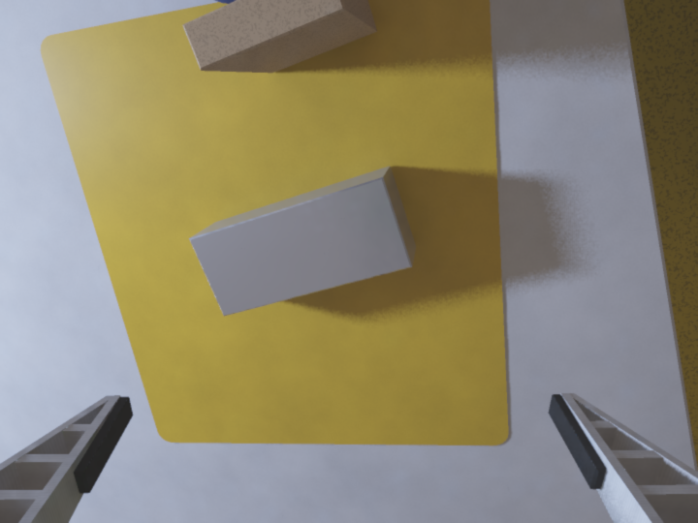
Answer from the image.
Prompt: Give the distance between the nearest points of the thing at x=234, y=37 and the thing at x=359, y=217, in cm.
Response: 6.3 cm.

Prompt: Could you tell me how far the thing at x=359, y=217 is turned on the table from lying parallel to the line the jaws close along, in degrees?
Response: 20 degrees.

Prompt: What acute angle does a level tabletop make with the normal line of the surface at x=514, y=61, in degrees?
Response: 90 degrees.

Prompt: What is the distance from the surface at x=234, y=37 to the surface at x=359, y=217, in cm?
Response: 9.8 cm.

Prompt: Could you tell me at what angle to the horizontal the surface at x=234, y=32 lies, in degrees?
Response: 0 degrees.

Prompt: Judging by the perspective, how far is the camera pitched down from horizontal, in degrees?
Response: 68 degrees.

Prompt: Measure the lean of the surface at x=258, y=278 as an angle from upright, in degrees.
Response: 90 degrees.

